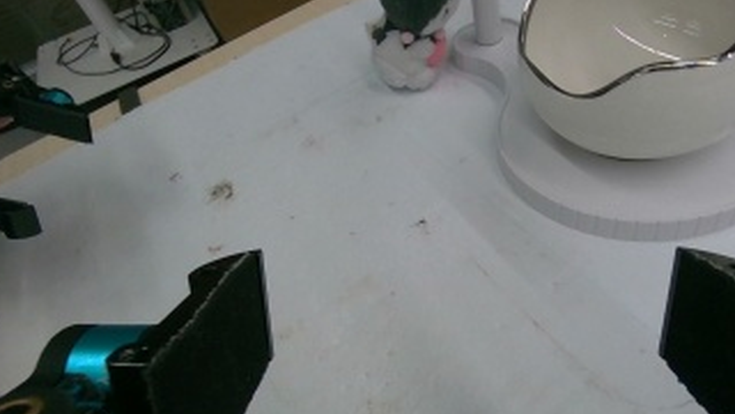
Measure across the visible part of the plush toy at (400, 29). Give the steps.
True size ≈ 5.4 cm
Edge pixels: (374, 23), (445, 39)
Size in the image = √((445 − 374)² + (39 − 23)²) = 73 px
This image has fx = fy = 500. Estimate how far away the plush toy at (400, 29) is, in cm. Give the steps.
Depth = focal length × true size / size in the image = 500 × 5.4 / 73 = 37.0 cm
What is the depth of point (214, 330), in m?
0.078
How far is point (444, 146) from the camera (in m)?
0.338
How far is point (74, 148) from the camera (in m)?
0.441
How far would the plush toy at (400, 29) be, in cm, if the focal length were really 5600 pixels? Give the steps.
Depth = focal length × true size / size in the image = 5600 × 5.4 / 73 = 414.2 cm
